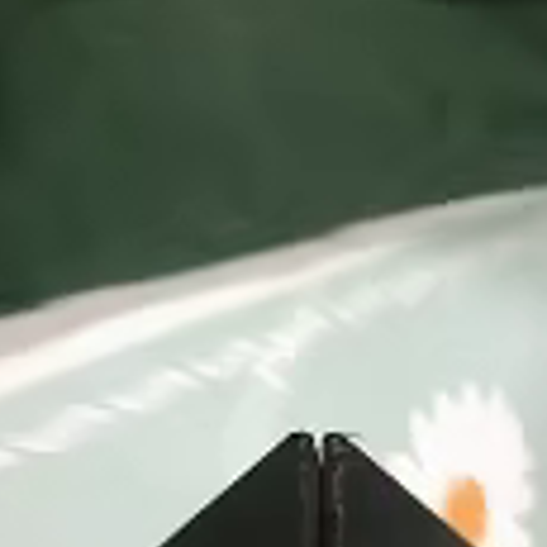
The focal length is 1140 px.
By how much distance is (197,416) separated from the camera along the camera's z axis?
0.375 meters

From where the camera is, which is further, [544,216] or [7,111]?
[544,216]

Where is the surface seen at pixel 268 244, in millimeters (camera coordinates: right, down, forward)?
(-2, -10, 397)

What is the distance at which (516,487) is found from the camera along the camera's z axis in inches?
20.24

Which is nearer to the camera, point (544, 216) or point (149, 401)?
point (149, 401)

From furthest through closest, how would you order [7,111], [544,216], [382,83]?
[544,216] > [382,83] > [7,111]

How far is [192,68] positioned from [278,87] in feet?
0.124

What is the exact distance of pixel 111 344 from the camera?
13.77 inches

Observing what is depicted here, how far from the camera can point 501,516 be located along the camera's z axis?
0.506 m

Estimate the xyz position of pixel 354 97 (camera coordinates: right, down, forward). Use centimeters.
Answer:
(3.0, -6.4, 41.8)

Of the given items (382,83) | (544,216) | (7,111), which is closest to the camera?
(7,111)

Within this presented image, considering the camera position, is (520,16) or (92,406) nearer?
(92,406)

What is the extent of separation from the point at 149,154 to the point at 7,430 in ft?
0.307

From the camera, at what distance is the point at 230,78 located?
0.377 m

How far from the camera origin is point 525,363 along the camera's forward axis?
1.700 feet

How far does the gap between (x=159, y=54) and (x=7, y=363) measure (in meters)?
0.106

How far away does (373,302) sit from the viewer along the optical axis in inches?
17.30

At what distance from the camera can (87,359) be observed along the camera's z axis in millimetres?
344

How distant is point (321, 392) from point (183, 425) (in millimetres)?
67

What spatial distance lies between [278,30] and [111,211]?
9.4cm

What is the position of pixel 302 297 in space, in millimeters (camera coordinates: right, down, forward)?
(10, 9, 410)

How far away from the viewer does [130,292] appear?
355mm

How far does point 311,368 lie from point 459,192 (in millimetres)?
109
